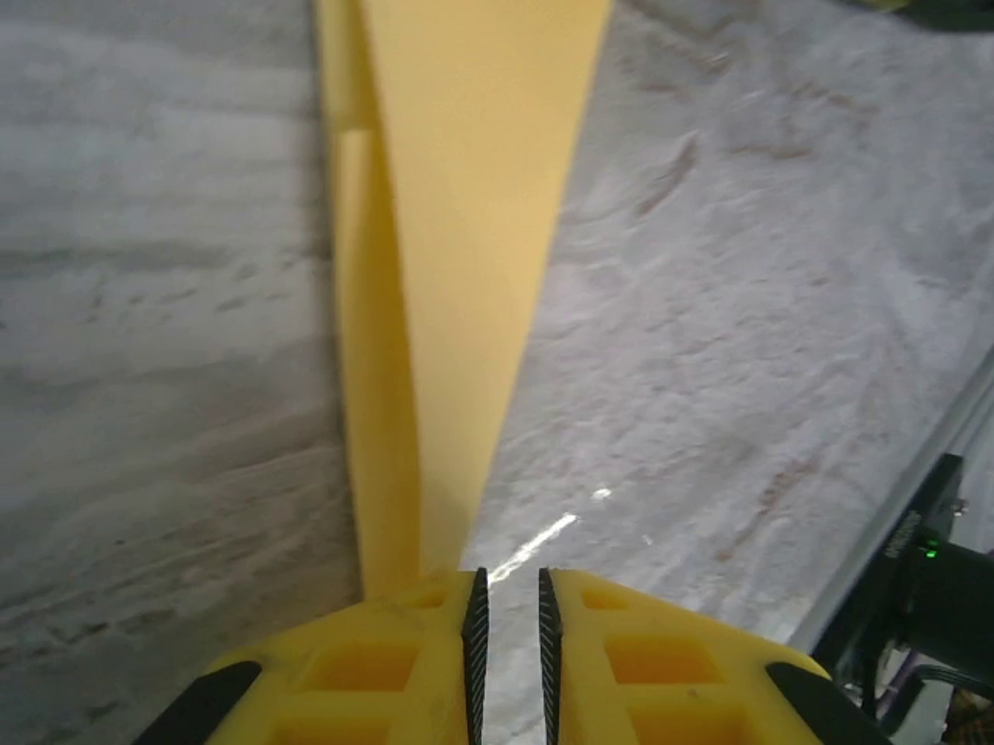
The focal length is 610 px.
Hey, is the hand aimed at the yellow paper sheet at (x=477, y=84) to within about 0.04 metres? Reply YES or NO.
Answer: NO
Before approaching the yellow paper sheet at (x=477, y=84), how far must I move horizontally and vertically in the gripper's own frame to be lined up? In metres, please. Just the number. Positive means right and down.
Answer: -0.005, -0.072
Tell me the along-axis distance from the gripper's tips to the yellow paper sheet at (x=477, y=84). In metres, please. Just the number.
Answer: 0.026
